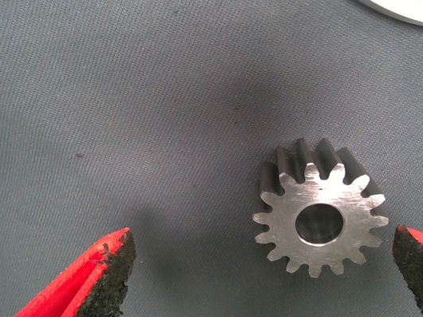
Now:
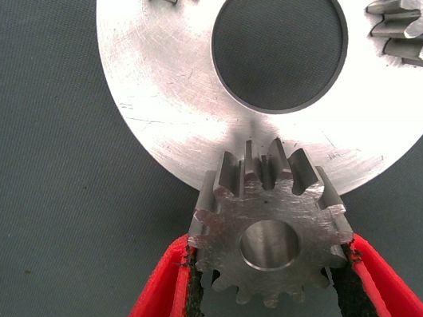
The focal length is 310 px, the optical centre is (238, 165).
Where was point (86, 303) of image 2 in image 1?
[155, 207]
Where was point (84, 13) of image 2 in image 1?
out of view
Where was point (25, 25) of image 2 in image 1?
out of view
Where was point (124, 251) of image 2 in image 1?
[220, 117]
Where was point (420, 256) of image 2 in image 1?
out of view
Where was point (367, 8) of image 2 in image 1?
out of view
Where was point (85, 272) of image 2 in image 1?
[160, 155]
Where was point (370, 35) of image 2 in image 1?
out of view
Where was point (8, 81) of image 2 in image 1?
out of view
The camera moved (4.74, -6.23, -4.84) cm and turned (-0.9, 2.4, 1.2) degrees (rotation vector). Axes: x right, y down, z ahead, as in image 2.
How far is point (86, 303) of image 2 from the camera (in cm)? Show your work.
Same point in image 1: (155, 207)
Lens distortion: small
Corrected for the turn = (155, 207) rotated by (0.9, -2.4, -1.2) degrees = (142, 204)
Disparity in y = 204 − 303 = -99 px
Pixels from centre = 204 − 165 = 39 px
Depth = (focal length × move down − pixels from centre × move ahead) / disparity = (310 × (-6.23) − 39 × (-4.84)) / (-99) = (-1931.3 − (-188.76)) / (-99) = -1742.54 / (-99) = 17.6 cm
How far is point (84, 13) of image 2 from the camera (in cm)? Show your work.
Same point in image 1: out of view, so can't triangulate
Depth ≈ 11.6 cm
